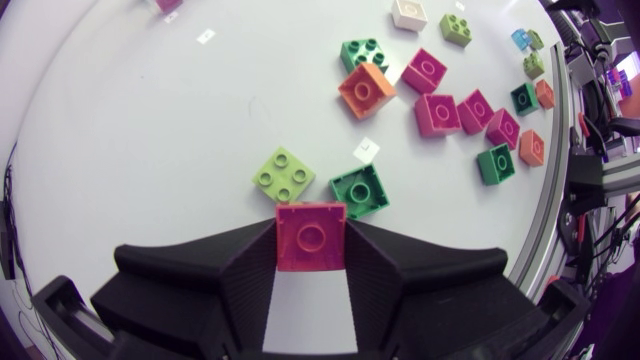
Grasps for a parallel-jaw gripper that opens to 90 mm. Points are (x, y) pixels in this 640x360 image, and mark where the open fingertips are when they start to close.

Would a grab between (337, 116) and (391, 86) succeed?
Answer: Yes

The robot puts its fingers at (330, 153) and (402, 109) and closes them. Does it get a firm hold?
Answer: No

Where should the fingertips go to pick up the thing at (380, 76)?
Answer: [[327, 107], [391, 82]]

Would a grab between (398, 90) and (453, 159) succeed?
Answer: Yes

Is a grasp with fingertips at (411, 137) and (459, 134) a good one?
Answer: Yes

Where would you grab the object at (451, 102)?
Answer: [[404, 98], [458, 140]]

